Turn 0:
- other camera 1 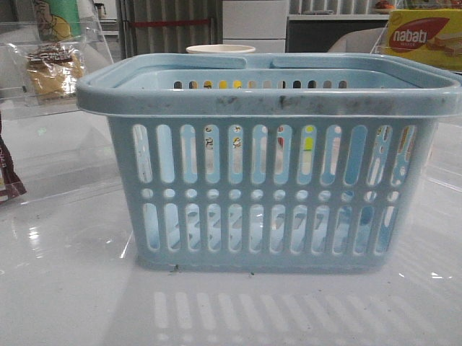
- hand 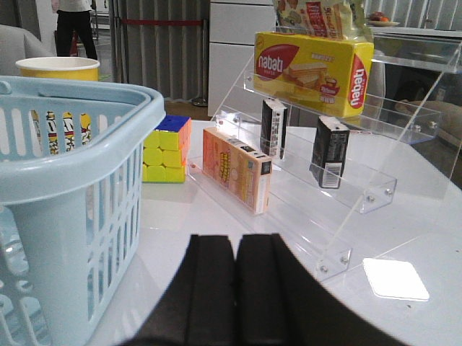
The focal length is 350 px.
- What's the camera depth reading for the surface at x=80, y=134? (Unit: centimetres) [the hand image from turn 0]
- 39.8 centimeters
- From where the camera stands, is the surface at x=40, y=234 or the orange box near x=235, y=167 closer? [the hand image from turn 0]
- the surface at x=40, y=234
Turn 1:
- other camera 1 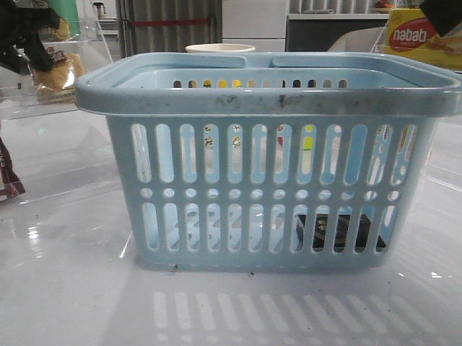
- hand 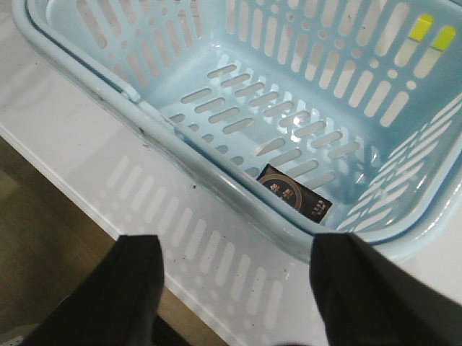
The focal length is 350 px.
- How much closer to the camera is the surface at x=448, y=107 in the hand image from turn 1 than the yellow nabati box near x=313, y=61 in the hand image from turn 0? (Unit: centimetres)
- 19.5 centimeters
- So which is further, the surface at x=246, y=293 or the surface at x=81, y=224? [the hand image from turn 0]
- the surface at x=81, y=224
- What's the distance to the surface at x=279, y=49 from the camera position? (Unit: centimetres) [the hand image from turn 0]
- 50.7 centimeters
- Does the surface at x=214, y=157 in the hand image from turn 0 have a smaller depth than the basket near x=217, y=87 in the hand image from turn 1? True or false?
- false
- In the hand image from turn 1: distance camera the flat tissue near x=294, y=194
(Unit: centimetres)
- 33.6 centimeters
